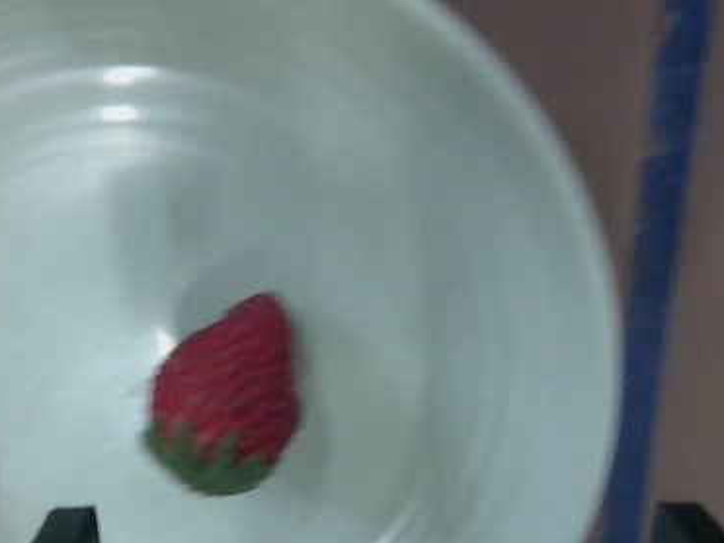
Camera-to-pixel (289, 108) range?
I'd estimate 19.0 centimetres.
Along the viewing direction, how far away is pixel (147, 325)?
Pixel (147, 325) sits about 19.7 centimetres away.
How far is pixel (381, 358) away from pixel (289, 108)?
Close to 5.8 centimetres.
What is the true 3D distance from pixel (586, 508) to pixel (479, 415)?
approx 3.6 centimetres
